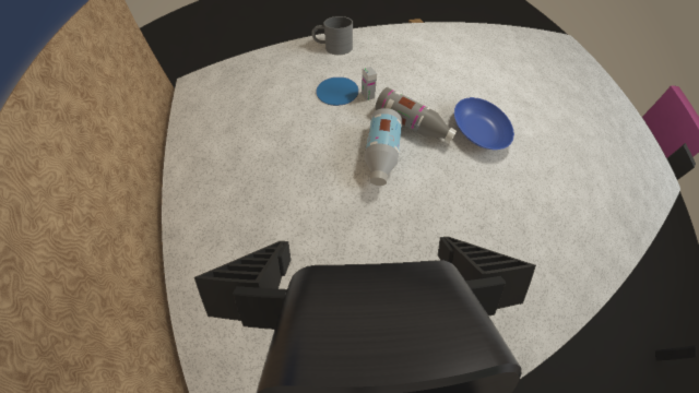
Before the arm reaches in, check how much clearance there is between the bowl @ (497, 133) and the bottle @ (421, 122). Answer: 1.3 cm
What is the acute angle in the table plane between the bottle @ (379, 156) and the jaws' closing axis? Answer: 79 deg
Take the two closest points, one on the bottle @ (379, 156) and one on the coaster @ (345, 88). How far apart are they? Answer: 8.7 cm
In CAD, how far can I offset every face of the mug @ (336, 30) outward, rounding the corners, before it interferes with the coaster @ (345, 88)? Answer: 10.4 cm
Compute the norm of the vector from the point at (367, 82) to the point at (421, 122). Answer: 14.6 cm
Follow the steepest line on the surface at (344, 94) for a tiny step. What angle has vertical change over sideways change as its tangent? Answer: 0 deg
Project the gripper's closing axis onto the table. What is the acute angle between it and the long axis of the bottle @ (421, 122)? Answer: 37 deg
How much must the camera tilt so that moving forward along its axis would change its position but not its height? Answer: 65 deg
